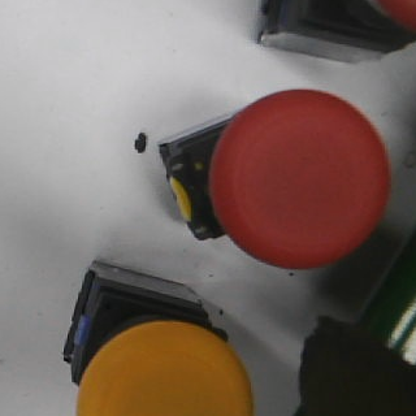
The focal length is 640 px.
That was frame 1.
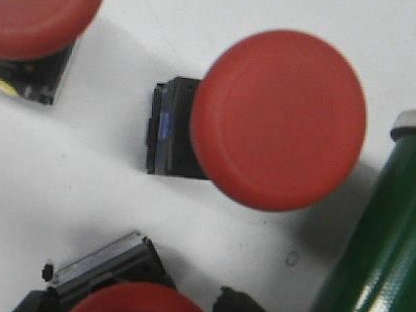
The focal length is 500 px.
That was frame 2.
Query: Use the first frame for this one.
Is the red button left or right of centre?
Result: Right.
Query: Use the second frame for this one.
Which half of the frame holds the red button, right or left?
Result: Right.
